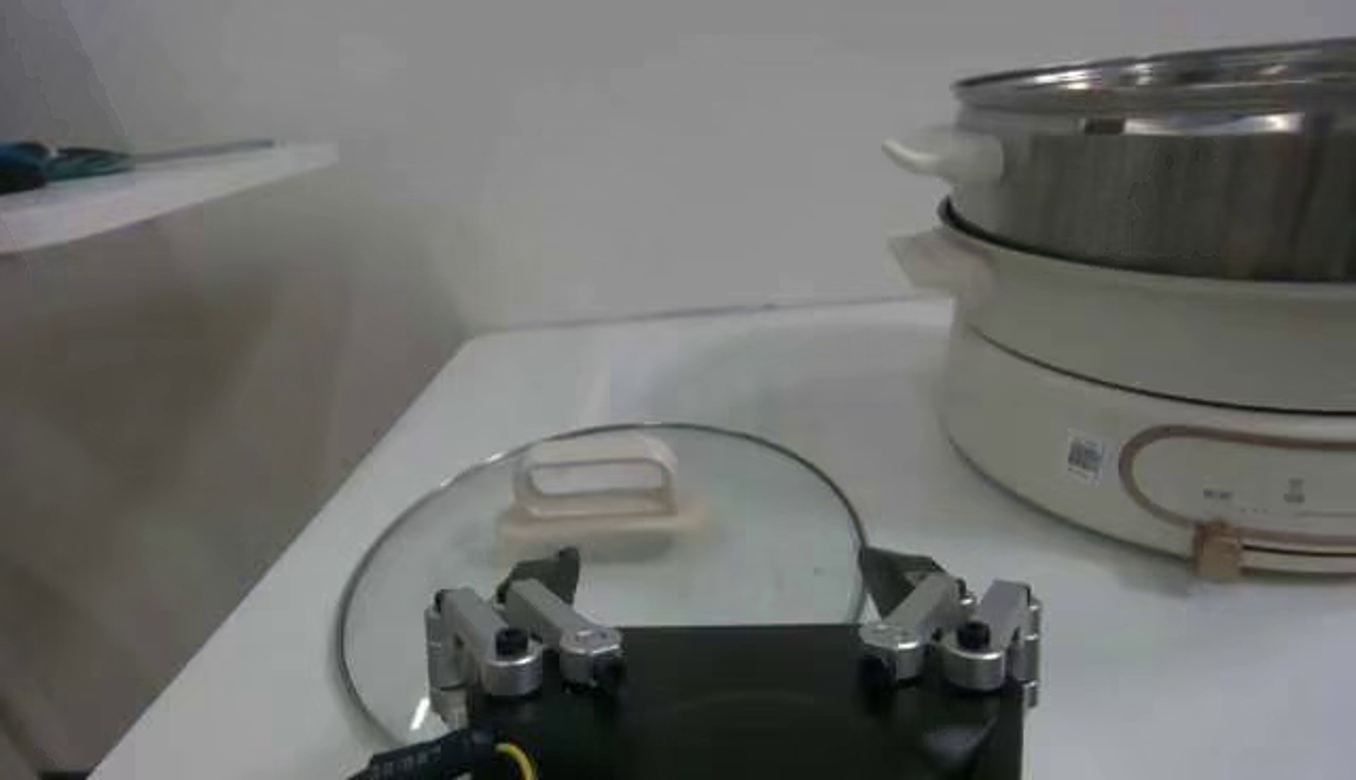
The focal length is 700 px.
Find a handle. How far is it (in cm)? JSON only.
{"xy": [958, 155], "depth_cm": 34.4}
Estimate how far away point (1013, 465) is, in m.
0.381
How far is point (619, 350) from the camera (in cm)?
66.9
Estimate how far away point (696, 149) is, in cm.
67.1
